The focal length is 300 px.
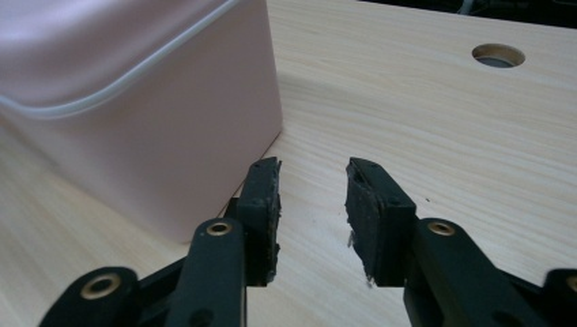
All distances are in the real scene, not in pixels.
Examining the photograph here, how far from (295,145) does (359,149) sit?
56 millimetres

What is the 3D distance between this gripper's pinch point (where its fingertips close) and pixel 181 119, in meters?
0.09

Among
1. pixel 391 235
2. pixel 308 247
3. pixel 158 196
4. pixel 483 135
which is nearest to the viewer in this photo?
pixel 391 235

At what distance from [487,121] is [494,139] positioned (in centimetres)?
2.2

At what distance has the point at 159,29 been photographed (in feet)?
0.46

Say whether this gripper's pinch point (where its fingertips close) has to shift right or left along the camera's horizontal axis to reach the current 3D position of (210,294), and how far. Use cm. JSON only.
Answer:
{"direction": "left", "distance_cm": 2.3}

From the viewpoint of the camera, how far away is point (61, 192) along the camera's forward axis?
26.2cm

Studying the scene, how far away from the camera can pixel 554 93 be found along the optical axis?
0.27m

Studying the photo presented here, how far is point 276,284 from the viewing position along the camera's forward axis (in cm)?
19.0

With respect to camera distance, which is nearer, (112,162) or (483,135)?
(112,162)

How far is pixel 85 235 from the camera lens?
0.23 m

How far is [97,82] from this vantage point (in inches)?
4.95

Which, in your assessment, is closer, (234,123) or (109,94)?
(109,94)

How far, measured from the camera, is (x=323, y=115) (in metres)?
0.29

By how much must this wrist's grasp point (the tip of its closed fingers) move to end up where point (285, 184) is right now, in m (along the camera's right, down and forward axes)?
(-0.011, 0.011, 0.128)

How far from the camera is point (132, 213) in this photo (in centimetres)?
19.3

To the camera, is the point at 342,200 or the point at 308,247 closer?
the point at 308,247

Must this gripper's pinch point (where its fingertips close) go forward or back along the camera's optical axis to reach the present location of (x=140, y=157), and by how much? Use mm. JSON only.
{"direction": "forward", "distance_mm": 43}

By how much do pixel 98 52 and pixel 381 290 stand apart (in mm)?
193

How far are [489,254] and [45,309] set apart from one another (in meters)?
0.29

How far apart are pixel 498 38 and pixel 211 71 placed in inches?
13.69

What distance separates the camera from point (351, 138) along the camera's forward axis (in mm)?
265

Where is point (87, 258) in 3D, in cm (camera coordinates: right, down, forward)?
(-14.8, 7.0, 21.7)

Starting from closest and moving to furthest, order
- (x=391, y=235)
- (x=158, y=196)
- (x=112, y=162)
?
(x=391, y=235) < (x=112, y=162) < (x=158, y=196)

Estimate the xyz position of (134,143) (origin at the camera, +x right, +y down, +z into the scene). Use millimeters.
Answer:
(-78, -10, 149)

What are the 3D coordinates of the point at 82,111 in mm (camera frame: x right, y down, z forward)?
(-88, -22, 126)
